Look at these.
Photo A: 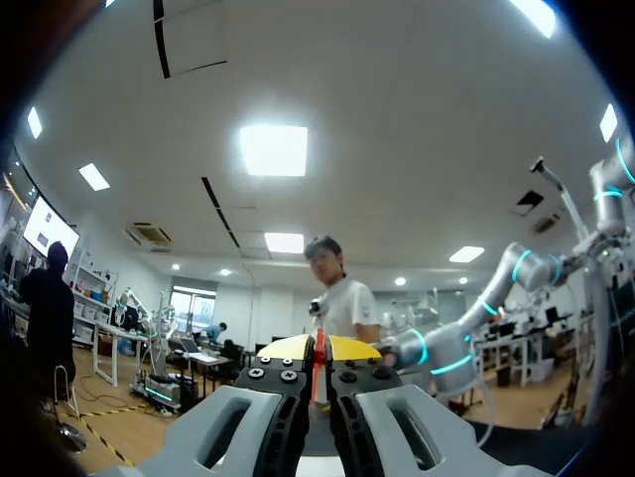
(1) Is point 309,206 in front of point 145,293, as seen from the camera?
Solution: yep
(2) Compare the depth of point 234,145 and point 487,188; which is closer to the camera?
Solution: point 234,145
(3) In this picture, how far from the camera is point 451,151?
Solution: approx. 1.66 meters
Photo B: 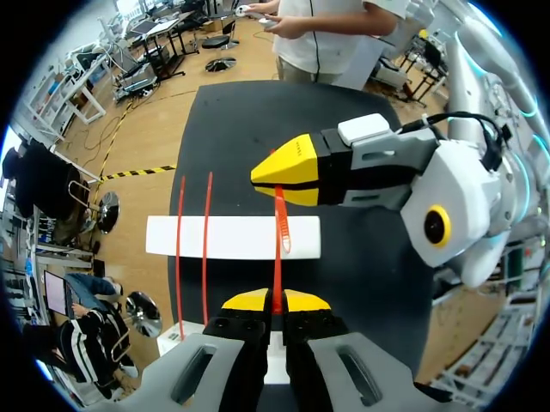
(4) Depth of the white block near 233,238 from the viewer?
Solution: approx. 0.25 meters
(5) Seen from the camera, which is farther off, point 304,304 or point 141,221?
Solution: point 141,221
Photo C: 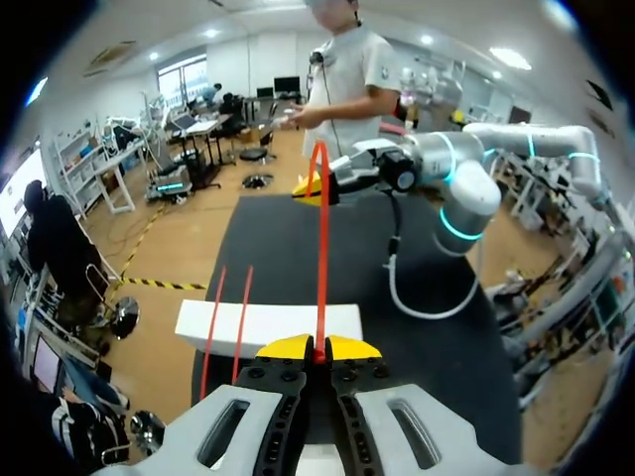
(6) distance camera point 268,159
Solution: approx. 2.75 meters
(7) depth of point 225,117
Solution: approx. 1.95 meters
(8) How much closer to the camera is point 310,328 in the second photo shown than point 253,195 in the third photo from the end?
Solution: 2.28 meters
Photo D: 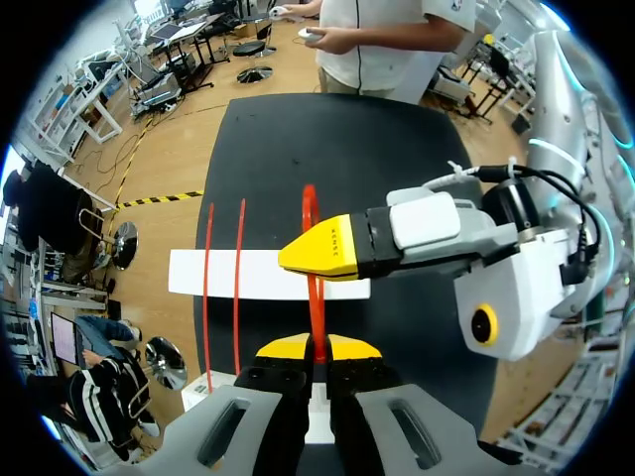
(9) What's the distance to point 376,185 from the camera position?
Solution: approx. 0.41 meters
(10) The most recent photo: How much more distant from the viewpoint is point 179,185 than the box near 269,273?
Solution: approx. 0.95 meters
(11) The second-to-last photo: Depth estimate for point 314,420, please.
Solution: approx. 0.25 meters
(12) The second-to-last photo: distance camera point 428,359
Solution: approx. 0.33 meters
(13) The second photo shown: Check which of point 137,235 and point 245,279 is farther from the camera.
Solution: point 137,235
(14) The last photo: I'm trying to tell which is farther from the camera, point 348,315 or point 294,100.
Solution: point 294,100
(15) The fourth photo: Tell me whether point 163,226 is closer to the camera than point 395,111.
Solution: nope
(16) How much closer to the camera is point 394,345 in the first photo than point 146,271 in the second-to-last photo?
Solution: 0.85 meters
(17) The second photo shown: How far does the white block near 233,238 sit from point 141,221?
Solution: approx. 1.28 meters
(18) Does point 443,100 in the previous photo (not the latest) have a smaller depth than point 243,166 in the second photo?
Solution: nope
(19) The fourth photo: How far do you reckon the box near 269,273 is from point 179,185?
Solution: approx. 1.43 meters
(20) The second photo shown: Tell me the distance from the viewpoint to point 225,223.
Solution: approx. 0.25 meters
